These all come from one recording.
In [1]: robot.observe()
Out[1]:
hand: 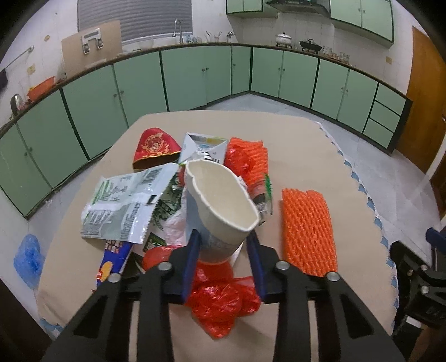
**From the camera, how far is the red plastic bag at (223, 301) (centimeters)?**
11.6 centimetres

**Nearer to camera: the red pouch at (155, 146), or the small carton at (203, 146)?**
The small carton

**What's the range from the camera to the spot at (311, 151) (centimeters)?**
31.9 centimetres

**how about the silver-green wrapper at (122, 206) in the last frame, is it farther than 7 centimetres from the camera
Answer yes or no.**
Yes

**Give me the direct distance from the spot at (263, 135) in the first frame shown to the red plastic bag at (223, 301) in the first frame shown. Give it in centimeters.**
33.3 centimetres

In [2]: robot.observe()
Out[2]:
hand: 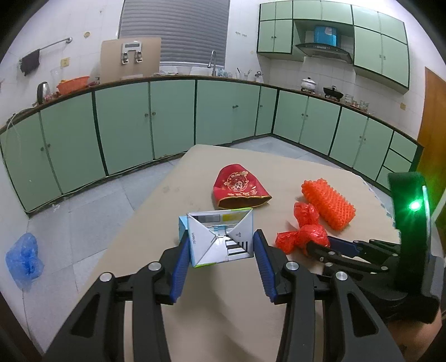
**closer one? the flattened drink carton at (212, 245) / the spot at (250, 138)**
The flattened drink carton at (212, 245)

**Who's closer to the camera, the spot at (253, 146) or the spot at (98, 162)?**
The spot at (98, 162)

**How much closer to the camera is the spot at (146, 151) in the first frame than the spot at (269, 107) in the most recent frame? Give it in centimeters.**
178.2 centimetres

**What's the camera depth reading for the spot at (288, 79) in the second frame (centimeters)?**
223.5 centimetres

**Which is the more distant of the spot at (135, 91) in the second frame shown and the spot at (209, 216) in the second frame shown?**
The spot at (135, 91) in the second frame shown

